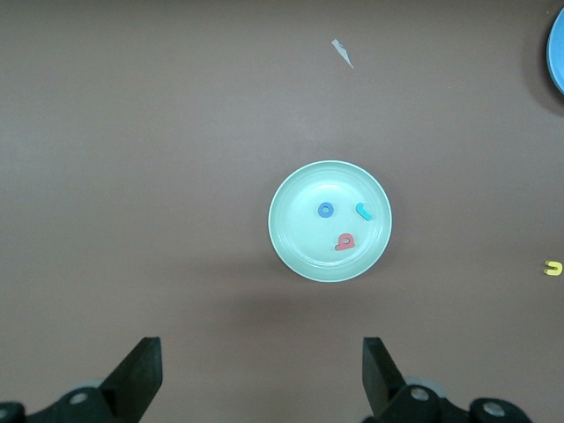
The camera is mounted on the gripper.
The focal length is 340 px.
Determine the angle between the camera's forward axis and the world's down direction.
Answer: Roughly 5°
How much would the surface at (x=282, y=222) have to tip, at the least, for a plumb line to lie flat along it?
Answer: Roughly 65°
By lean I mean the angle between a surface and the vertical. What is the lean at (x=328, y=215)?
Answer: Roughly 86°
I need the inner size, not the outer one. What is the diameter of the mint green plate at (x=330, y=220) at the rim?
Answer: Roughly 0.185 meters
